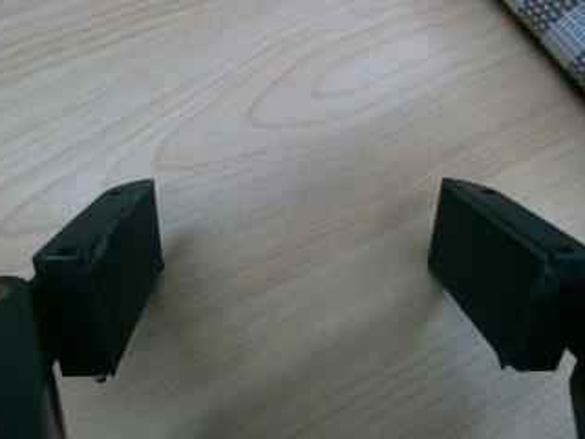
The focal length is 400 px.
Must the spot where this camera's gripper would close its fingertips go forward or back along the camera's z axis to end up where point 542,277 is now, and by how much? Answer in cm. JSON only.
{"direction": "back", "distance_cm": 4.2}

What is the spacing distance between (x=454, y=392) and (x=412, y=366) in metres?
0.011

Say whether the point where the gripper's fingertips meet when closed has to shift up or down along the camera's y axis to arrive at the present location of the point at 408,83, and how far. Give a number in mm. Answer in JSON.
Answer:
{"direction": "up", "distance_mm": 37}

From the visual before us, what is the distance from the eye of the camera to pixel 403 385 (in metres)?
0.096

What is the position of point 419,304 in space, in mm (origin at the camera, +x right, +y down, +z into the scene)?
(32, 21, 102)

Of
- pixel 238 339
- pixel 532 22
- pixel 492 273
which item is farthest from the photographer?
pixel 532 22

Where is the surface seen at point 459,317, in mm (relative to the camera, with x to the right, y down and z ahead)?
(42, 25, 101)

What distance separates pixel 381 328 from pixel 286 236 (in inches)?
1.31

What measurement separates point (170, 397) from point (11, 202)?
0.226ft

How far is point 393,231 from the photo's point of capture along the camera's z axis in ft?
0.352

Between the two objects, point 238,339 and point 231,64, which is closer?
point 238,339

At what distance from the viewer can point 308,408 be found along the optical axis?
3.67 inches

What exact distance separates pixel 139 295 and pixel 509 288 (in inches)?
2.79

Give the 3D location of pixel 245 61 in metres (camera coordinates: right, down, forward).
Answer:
(-0.015, -0.049, 0.122)

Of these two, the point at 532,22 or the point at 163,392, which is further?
the point at 532,22

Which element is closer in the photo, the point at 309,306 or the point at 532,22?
the point at 309,306

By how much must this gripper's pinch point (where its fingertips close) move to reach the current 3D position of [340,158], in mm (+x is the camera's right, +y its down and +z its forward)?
(14, -13, 5)

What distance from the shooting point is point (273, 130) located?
11.5 cm

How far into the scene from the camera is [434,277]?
0.341ft

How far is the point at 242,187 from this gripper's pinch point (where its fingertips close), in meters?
0.014

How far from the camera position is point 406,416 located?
9.4 centimetres

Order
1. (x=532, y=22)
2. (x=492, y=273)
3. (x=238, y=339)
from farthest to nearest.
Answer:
(x=532, y=22) → (x=238, y=339) → (x=492, y=273)

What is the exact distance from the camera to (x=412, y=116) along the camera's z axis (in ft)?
0.388

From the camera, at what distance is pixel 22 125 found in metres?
0.112

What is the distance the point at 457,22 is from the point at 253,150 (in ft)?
0.261

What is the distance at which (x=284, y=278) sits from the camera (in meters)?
0.102

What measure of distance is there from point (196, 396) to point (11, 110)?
98mm
